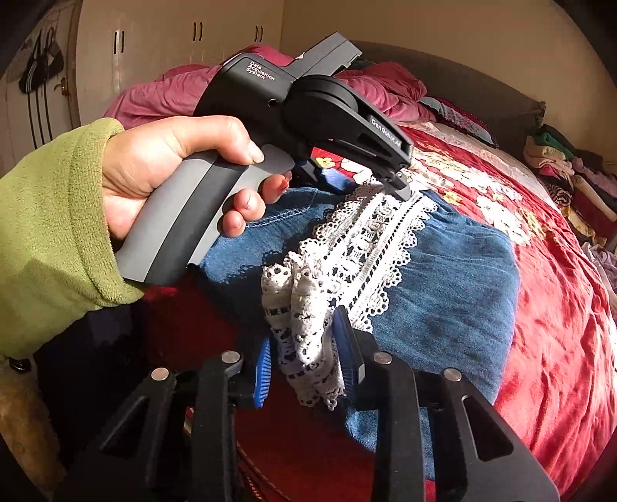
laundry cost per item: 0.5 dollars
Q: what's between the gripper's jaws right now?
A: white lace fabric
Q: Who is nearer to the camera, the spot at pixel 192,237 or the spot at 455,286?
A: Should be the spot at pixel 192,237.
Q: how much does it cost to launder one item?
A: it costs 0.5 dollars per item.
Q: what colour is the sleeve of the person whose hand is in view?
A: light green
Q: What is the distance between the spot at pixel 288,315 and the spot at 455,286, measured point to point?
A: Just about 0.121 meters.
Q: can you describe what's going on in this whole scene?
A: a person in a fuzzy green sleeve is holding a grey and black handheld device over a bed with a red floral cover. gripper jaws at the bottom are around some white lace that lies on blue denim-like fabric. there are cream cupboards in the back and a pile of folded clothes off to the right.
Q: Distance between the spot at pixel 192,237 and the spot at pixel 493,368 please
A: Roughly 0.194 meters.
